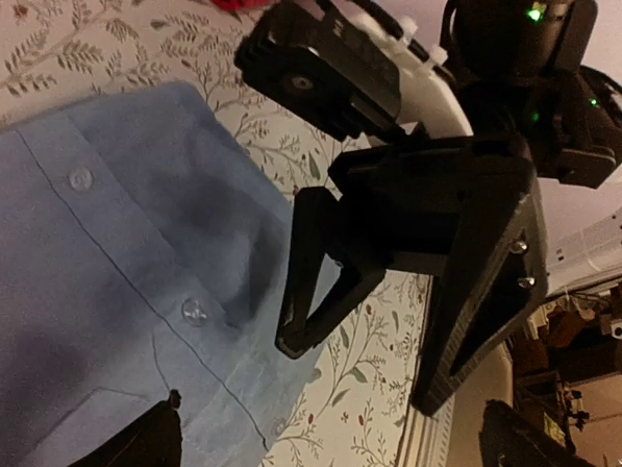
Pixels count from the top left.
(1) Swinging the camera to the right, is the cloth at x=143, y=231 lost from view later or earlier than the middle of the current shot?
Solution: earlier
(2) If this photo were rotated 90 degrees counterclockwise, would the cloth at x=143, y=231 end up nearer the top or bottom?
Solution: bottom
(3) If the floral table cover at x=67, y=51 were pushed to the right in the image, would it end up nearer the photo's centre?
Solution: yes
